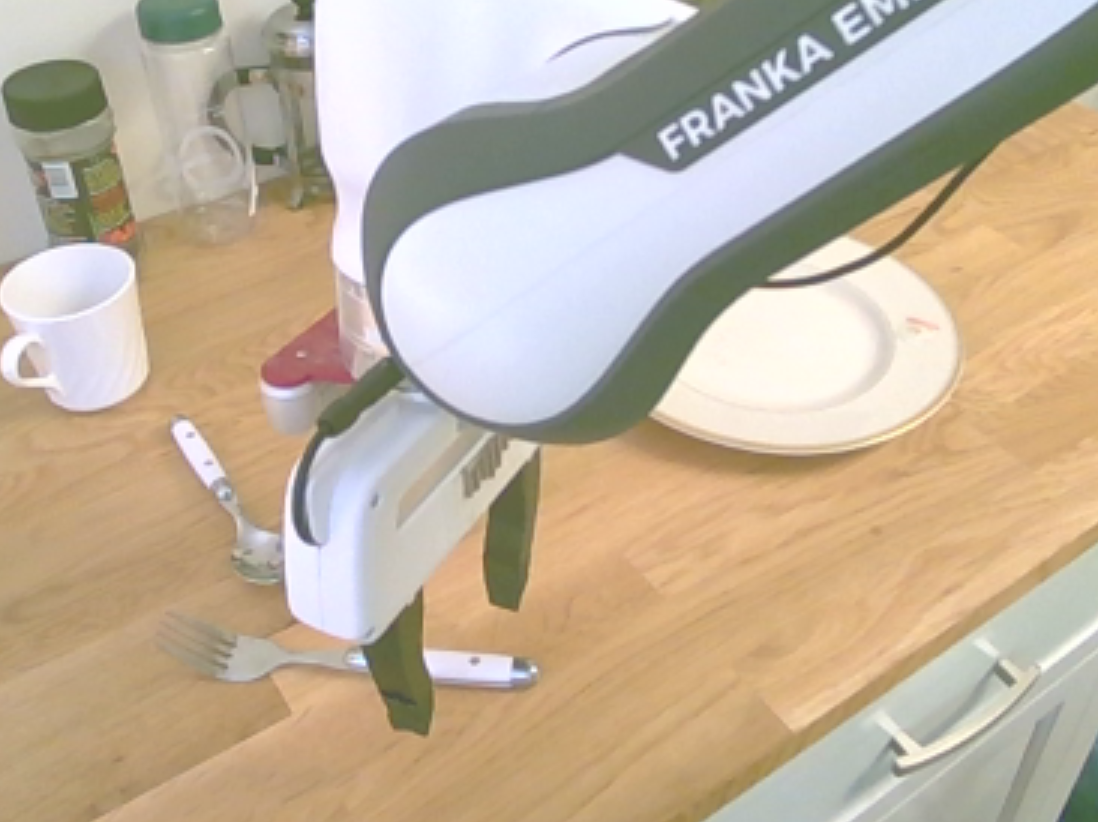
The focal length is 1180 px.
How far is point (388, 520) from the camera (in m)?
0.430
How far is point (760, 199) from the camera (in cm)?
27.0
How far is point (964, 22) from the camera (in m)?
0.242
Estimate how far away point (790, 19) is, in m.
0.253
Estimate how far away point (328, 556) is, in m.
0.420
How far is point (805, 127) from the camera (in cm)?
26.0
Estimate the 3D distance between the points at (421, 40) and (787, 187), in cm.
15.7
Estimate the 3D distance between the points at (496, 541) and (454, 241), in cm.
31.2
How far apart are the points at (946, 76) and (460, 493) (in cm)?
28.8
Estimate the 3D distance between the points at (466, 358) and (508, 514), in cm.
27.5
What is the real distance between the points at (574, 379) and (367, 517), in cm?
14.6
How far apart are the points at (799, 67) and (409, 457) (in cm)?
23.2
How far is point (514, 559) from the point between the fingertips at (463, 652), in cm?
5.0
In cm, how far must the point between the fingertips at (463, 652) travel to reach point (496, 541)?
5.5
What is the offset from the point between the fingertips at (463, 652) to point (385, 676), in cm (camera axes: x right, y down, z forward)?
-3.1, -0.5, -5.3
